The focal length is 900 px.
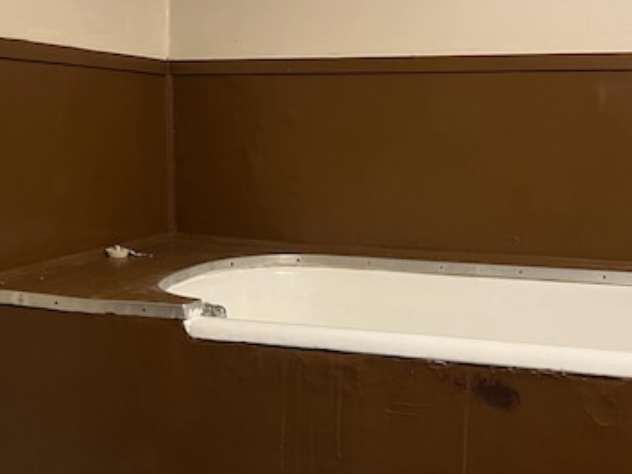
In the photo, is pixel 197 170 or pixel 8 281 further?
pixel 197 170

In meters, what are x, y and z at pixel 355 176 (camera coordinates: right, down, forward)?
(0.10, -0.16, 2.40)

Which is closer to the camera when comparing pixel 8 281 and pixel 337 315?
pixel 8 281

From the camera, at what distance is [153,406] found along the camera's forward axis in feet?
5.52

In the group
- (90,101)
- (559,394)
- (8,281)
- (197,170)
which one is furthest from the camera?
(197,170)

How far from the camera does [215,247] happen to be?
96.2 inches

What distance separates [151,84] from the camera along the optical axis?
8.13 ft

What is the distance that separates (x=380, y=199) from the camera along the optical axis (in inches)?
93.7

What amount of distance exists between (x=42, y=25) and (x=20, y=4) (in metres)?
0.08

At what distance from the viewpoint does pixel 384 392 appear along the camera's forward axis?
1.53m

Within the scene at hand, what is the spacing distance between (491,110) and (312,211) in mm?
539

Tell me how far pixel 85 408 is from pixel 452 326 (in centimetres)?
95

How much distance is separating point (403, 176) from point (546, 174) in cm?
36

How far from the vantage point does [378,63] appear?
2347mm

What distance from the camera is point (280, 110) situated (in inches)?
96.3

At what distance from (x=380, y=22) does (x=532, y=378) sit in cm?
121

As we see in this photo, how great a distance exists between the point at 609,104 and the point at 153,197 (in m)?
1.21

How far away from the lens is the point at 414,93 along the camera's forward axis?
233 centimetres

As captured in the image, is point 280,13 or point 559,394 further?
point 280,13

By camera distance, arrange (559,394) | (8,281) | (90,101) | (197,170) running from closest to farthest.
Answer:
(559,394) < (8,281) < (90,101) < (197,170)

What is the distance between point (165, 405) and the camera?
5.49 ft

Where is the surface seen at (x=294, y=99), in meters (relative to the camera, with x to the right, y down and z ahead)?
(-0.06, -0.37, 2.43)

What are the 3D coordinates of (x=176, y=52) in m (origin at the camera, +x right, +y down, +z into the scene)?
(-0.39, -0.52, 2.57)
